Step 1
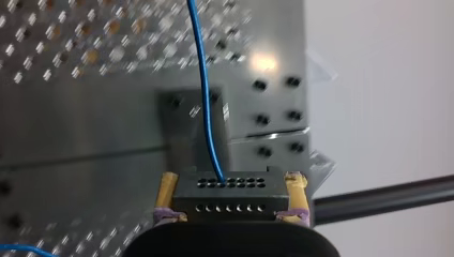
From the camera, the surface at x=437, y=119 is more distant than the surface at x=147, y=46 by 3.1 inches.
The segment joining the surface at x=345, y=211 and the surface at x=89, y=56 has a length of 10.7 inches.
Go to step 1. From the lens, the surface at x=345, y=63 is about 11.4 inches away.
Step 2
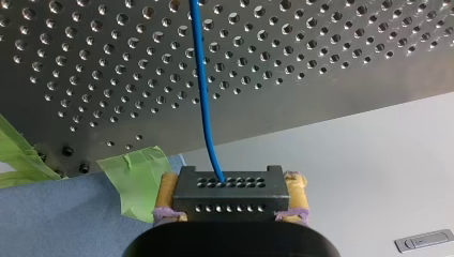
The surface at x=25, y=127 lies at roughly 11.8 inches from the camera.
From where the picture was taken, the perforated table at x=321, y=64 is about 11.3 inches away.
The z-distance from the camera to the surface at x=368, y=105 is 13.0 inches.
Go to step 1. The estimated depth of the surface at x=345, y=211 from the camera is 12.8 inches.
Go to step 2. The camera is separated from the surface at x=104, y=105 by 11.6 inches.
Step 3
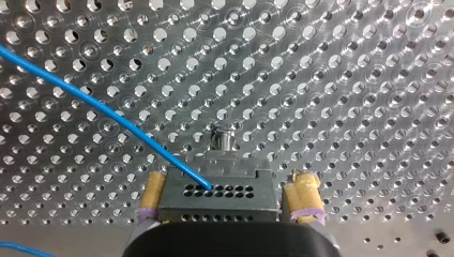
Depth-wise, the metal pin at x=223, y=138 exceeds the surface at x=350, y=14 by 1.4 inches.
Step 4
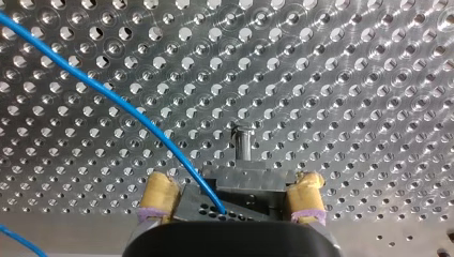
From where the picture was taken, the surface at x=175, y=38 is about 8.7 inches away.
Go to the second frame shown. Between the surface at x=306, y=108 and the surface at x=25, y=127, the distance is 10.5 inches.
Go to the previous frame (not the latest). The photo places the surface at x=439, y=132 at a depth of 10.3 inches.
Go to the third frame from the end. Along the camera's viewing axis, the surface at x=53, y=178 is 14.0 inches out.
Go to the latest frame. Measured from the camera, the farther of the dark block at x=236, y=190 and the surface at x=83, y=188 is the surface at x=83, y=188.
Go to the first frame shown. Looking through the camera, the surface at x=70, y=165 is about 9.9 inches away.
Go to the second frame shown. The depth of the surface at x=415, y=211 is 24.4 inches.
